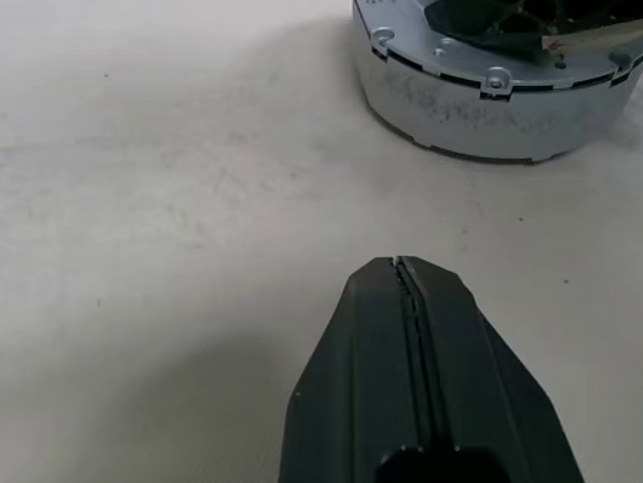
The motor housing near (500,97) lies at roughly 14.1 cm from the camera.
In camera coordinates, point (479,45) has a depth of 14.5 cm.
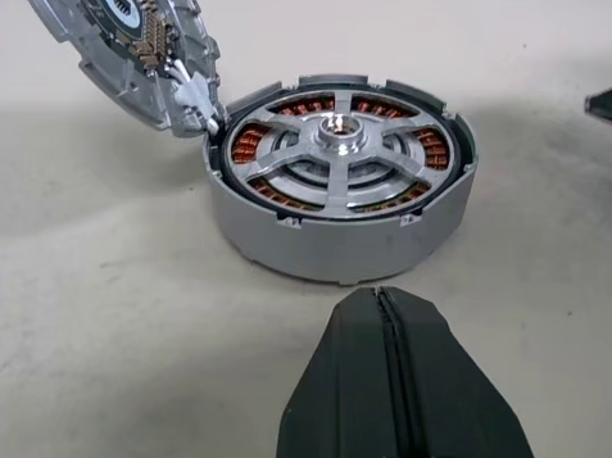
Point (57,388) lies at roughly 14.2 cm from the camera.
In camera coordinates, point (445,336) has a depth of 7.3 cm.
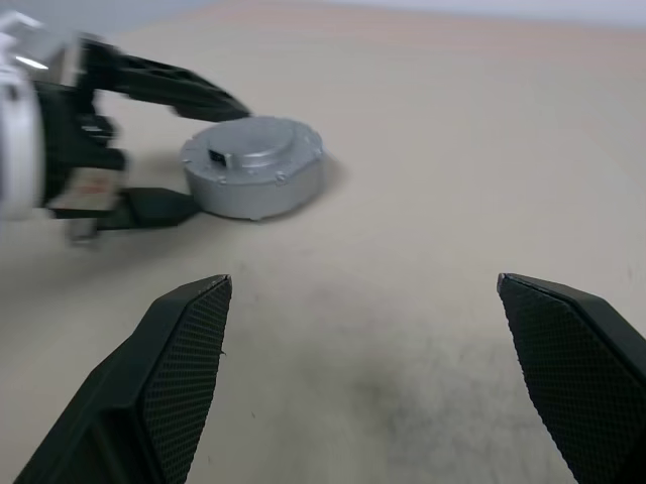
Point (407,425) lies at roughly 15.2 cm from the camera.
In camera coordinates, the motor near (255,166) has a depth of 24.2 cm.
